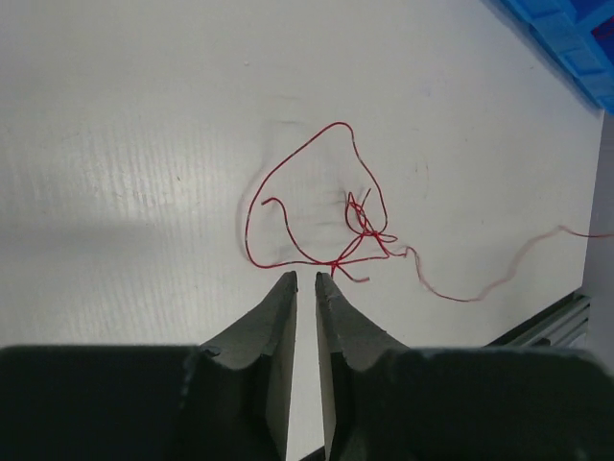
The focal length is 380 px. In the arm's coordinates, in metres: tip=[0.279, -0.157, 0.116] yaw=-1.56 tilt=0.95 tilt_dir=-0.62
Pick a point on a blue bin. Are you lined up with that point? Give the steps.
Blue bin: pixel (574, 29)
Going straight down, the gripper lands at: (199, 242)
Error right in the image ≈ 0.378 m
Error up in the image ≈ 0.184 m
Image right, in the arm's axes = (cos(yaw), sin(yaw)) = (cos(-1.56), sin(-1.56)) = (0.011, -1.000)
Image up, in the arm's axes = (-sin(yaw), cos(yaw)) = (1.000, 0.011)
Move = error right · image right + error up · image up = 0.378 · (0.011, -1.000) + 0.184 · (1.000, 0.011) = (0.188, -0.376) m
Target = tip + move = (0.279, -0.157) + (0.188, -0.376) = (0.467, -0.533) m
Length of the move = √(0.188² + (-0.376)²) = 0.420 m
Lined up (within 0.02 m)? 0.420 ≥ 0.02, so no
